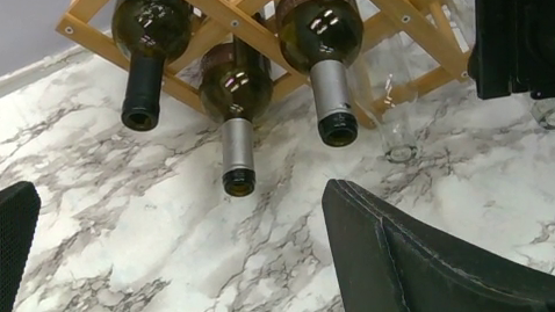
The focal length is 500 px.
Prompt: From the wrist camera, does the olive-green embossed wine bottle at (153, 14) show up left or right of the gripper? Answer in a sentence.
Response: To grasp the olive-green embossed wine bottle at (153, 14), the jaws have to slide left.

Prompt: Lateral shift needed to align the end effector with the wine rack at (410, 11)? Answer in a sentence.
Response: The side offset from the fingertips to the wine rack at (410, 11) works out to 18.9 cm to the right.

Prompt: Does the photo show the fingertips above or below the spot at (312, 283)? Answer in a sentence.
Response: The fingertips appear above the spot at (312, 283) in the photo.

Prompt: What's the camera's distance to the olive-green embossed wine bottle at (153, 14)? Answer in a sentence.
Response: In camera coordinates, the olive-green embossed wine bottle at (153, 14) has a depth of 43.8 cm.

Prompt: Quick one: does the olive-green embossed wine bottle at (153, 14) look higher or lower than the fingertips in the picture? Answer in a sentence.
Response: The olive-green embossed wine bottle at (153, 14) is higher in the picture.

